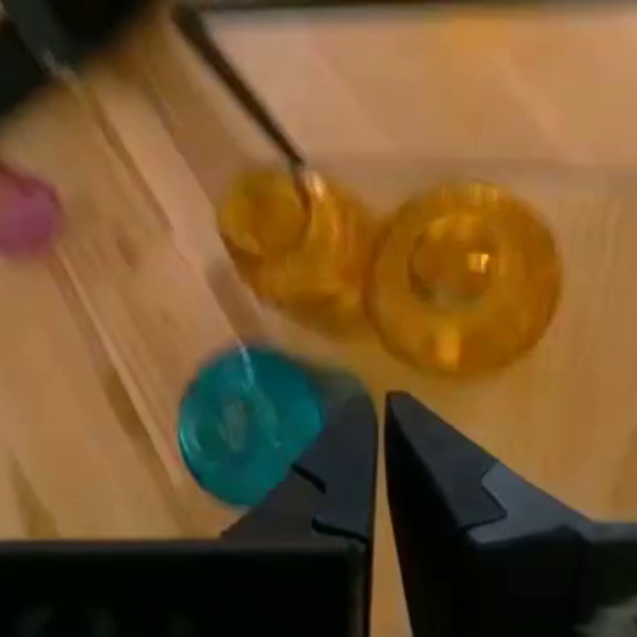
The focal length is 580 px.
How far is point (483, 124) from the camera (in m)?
0.342
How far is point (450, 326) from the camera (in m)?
0.192
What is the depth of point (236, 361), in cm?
22.3
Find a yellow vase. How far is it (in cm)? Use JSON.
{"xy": [466, 282], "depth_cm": 18.8}
